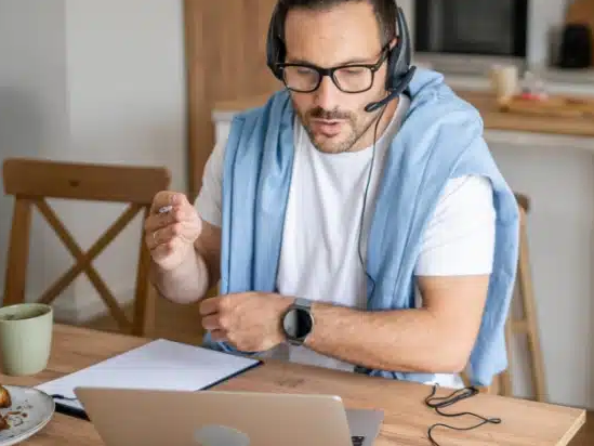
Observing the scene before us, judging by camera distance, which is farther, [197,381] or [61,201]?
[61,201]

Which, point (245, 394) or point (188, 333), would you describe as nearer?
point (245, 394)

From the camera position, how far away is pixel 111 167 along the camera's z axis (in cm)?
215

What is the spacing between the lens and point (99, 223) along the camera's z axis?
14.0 ft

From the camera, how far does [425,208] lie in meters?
1.65

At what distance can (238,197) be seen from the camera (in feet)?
5.90

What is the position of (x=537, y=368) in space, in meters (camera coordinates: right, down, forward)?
(0.60, 0.36, 2.92)

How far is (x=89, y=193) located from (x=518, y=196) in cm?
108

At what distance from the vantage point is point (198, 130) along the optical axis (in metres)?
4.52

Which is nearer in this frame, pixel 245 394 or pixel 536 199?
pixel 245 394

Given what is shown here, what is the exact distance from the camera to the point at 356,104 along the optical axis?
5.55 feet

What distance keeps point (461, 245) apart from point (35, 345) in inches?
23.4

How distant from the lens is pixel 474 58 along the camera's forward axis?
494 cm

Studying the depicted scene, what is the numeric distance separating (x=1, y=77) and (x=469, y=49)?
6.47ft

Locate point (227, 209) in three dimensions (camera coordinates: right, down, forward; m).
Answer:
(-0.11, -0.02, 1.80)

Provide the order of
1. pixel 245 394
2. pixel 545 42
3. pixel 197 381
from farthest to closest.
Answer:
1. pixel 545 42
2. pixel 197 381
3. pixel 245 394

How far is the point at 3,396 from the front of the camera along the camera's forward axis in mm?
1400

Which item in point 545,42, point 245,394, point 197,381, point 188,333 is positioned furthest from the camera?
point 545,42

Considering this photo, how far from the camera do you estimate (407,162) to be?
167 centimetres

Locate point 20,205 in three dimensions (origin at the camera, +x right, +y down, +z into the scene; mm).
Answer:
(-523, -34, 2220)

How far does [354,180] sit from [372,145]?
0.06 metres

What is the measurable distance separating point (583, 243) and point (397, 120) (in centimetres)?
136

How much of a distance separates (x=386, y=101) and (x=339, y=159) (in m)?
0.15
